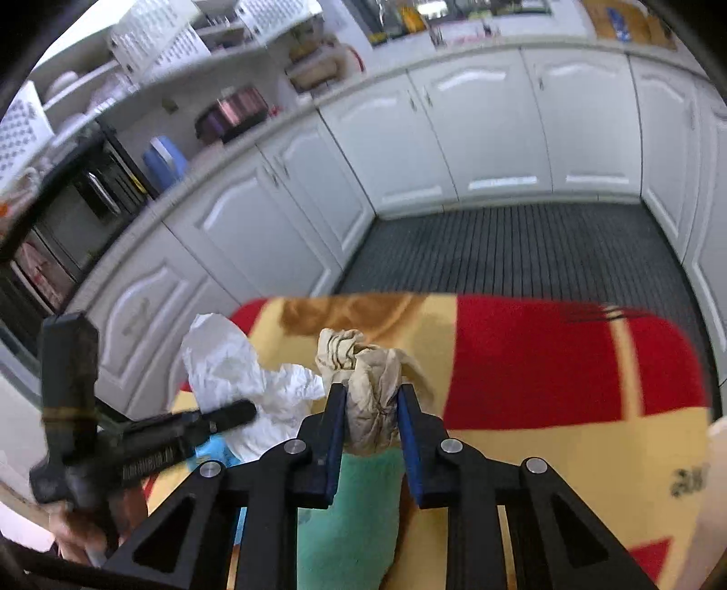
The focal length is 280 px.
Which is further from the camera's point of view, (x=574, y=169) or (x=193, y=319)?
(x=574, y=169)

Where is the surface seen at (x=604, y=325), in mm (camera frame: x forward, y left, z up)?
(147, -171, -2)

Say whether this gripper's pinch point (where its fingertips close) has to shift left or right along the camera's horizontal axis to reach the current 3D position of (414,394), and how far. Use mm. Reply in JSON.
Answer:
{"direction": "right", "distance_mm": 19}

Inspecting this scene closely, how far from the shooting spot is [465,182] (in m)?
1.101

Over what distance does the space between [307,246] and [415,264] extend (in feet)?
1.430

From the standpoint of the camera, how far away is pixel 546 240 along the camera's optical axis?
2.844 feet

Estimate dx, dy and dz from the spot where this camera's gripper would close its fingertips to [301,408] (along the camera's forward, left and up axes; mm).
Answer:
(52, 45, -22)

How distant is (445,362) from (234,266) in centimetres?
76.3

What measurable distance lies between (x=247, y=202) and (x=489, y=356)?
87.2cm

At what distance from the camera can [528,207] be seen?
1020 millimetres

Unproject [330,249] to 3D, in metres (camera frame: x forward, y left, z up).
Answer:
(1.152, 0.148, 0.308)

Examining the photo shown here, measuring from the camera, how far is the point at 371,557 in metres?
0.116

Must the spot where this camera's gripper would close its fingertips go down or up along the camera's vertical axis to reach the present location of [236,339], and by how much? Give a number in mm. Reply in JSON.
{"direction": "up", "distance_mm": 26}

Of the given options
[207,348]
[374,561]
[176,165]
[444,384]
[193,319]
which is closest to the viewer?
[374,561]

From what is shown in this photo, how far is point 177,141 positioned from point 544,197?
1.678 m

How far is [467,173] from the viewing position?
1054mm

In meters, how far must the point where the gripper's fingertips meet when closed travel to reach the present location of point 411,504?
0.078

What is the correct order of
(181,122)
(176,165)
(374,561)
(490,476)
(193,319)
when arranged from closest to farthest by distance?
(490,476), (374,561), (193,319), (176,165), (181,122)

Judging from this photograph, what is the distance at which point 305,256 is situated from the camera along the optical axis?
3.376 ft

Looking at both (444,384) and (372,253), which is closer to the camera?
(444,384)

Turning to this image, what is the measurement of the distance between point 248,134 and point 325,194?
0.446 metres

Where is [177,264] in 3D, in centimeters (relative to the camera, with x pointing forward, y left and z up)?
(61.6, 50.1, 15.5)

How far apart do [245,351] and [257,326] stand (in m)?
0.191

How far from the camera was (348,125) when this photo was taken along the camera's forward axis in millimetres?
1045

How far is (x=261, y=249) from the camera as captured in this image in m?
0.858

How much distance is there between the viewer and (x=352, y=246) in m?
1.284

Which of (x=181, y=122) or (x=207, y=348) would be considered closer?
(x=207, y=348)
